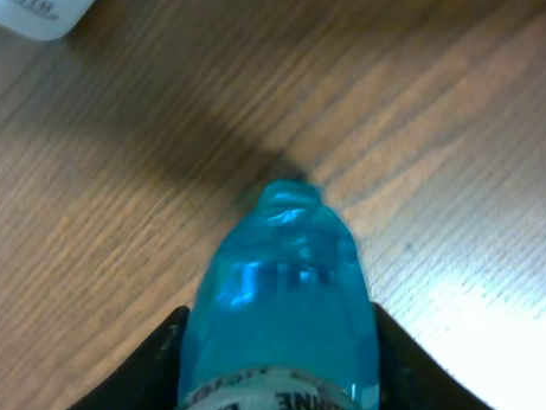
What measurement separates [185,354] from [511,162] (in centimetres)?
17.2

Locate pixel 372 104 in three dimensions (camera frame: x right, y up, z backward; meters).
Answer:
(0.049, 0.049, -0.187)

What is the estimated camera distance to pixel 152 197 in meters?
0.21

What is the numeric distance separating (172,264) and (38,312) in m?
0.09

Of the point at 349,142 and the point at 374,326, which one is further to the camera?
the point at 349,142

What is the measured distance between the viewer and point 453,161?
0.602 ft

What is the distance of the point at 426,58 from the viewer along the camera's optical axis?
181 mm

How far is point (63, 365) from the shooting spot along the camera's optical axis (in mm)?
230

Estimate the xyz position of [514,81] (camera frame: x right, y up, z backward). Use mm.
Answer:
(112, 57, -176)

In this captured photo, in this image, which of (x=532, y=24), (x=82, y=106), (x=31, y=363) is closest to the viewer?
(x=532, y=24)

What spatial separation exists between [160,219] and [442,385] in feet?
0.58

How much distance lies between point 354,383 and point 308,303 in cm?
1.8

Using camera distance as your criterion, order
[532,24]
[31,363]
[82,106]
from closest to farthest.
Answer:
[532,24], [82,106], [31,363]

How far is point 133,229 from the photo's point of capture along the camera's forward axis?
8.43 inches

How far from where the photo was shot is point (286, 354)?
0.07 metres

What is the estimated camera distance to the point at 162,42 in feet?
0.66

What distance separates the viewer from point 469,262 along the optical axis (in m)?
0.19

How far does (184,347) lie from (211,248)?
12.8 cm

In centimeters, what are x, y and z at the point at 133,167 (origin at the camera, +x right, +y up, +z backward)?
(-7.7, 2.1, -21.1)

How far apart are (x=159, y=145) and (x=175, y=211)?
0.04 metres

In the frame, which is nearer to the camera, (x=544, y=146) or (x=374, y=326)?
(x=374, y=326)

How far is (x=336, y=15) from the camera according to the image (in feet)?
0.61

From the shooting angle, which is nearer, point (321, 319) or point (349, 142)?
point (321, 319)
